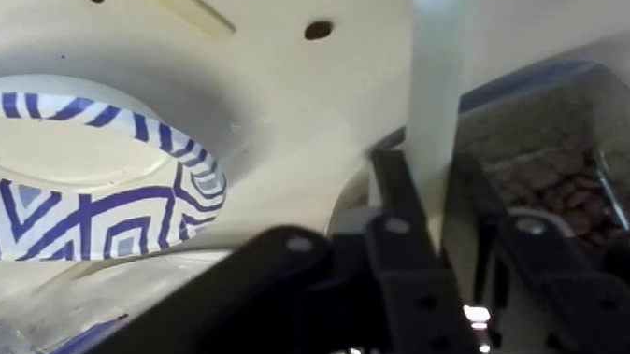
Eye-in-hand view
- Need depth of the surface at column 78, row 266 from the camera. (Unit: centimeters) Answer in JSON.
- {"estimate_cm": 45.9}
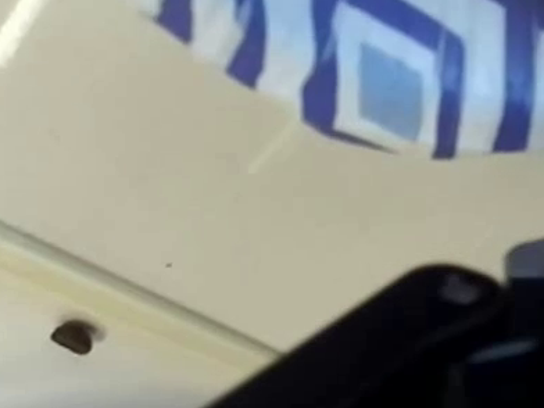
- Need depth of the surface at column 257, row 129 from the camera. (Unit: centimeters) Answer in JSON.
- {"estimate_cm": 21.1}
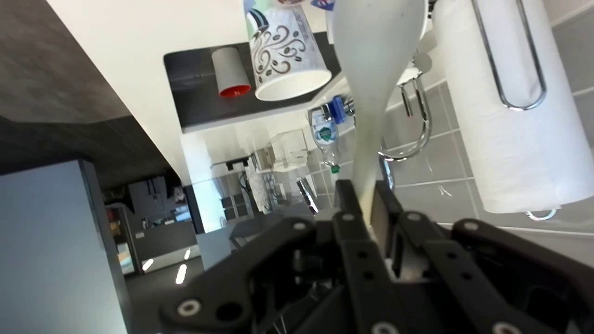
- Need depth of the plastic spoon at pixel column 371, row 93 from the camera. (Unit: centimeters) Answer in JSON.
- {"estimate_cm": 16.3}
